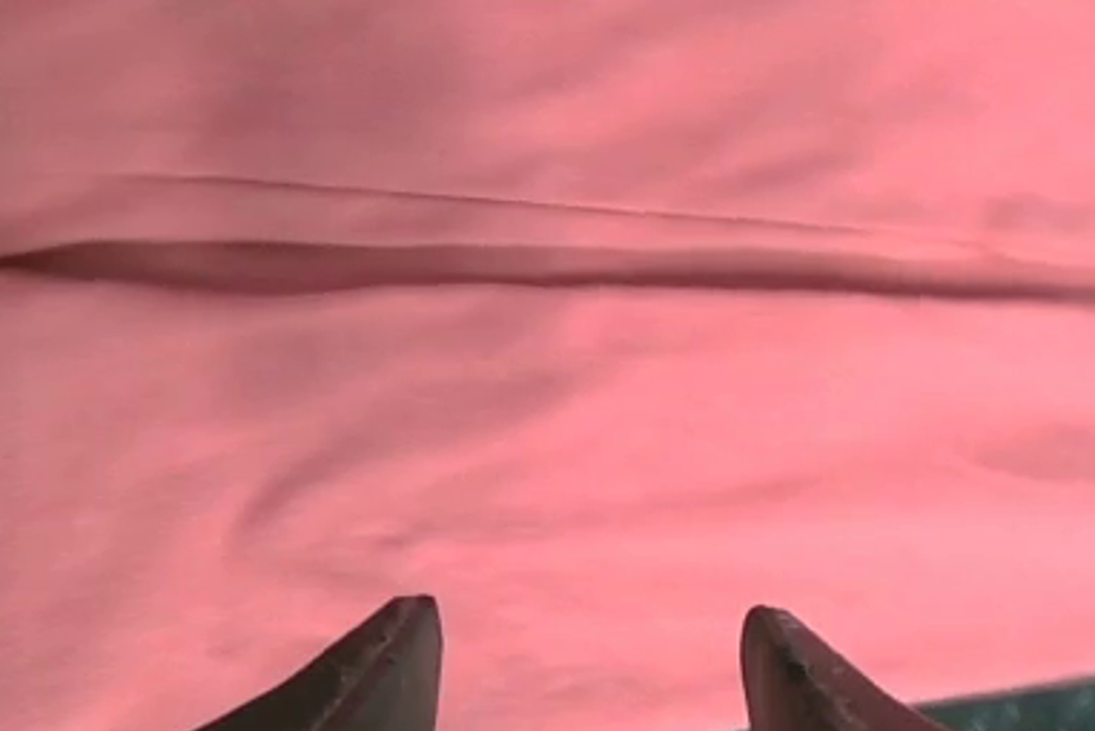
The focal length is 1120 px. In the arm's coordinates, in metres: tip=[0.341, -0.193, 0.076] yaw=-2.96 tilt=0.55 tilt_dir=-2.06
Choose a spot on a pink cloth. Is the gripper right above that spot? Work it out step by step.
Pink cloth: at (933, 219)
Going straight down, the gripper lands at: (466, 443)
Gap right in the picture ≈ 0.093 m
Gap up in the picture ≈ 0.035 m
Picture right, in the arm's axes = (cos(yaw), sin(yaw)) = (cos(-2.96), sin(-2.96)) = (-0.984, -0.181)
Picture up, in the arm's axes = (-sin(yaw), cos(yaw)) = (0.181, -0.984)
Move = gap right · picture right + gap up · picture up = 0.093 · (-0.984, -0.181) + 0.035 · (0.181, -0.984) = (-0.085, -0.051) m
Goal = tip + move = (0.341, -0.193) + (-0.085, -0.051) = (0.256, -0.244) m
Distance to move = √((-0.085)² + (-0.051)²) = 0.099 m
Lined up (within 0.02 m)? 0.099 ≥ 0.02, so no
